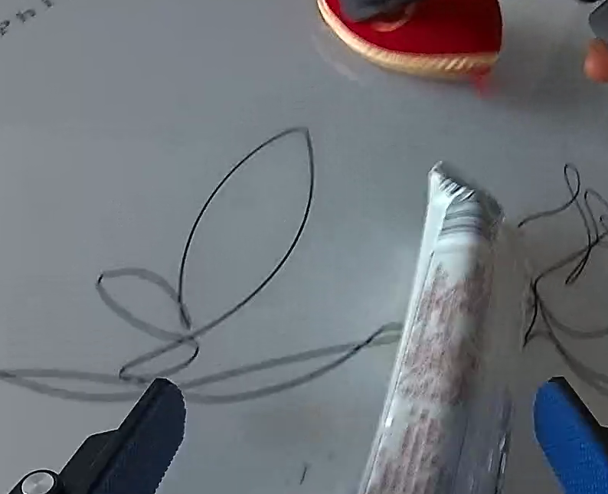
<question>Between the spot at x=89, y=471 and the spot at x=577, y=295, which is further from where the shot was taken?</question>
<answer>The spot at x=577, y=295.</answer>
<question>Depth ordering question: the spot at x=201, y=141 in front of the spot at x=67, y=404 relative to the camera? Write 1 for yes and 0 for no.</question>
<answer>0</answer>
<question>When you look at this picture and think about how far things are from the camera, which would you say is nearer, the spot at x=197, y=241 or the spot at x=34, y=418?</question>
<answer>The spot at x=34, y=418.</answer>
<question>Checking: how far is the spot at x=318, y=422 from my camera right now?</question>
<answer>12.7 cm.</answer>
